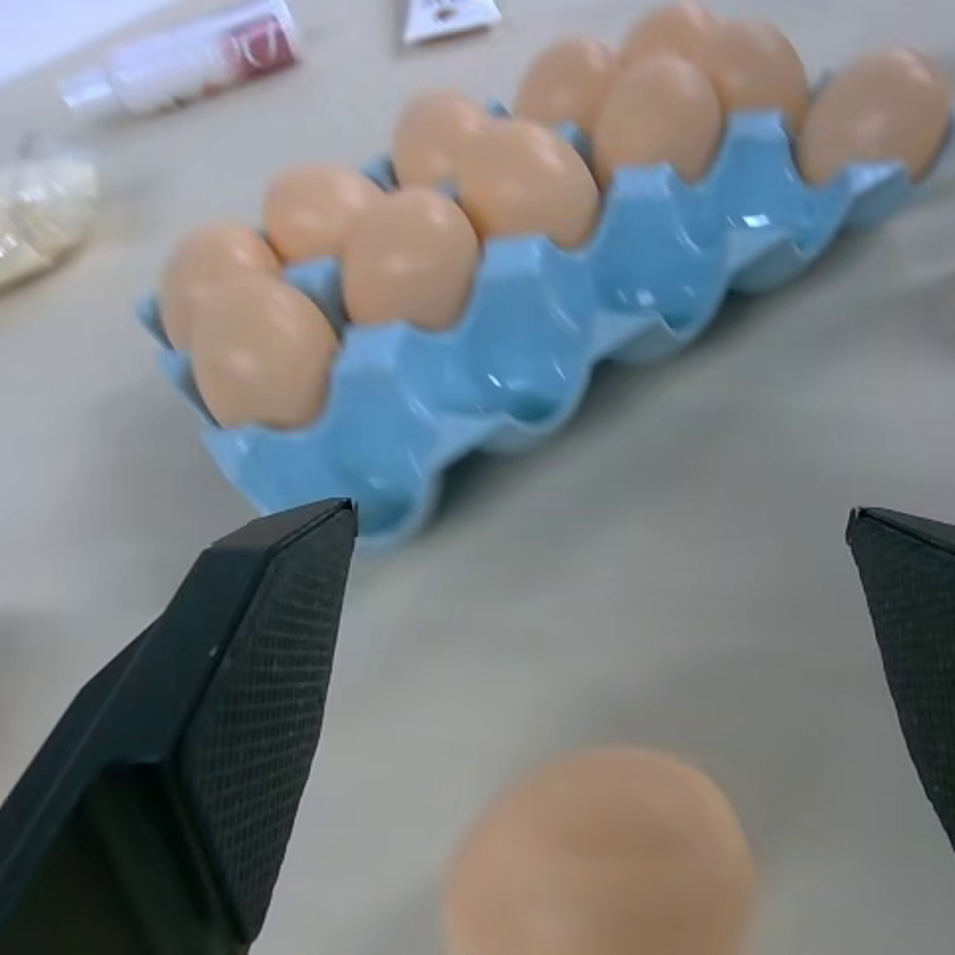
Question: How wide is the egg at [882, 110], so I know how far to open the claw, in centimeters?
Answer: 4.1 centimetres

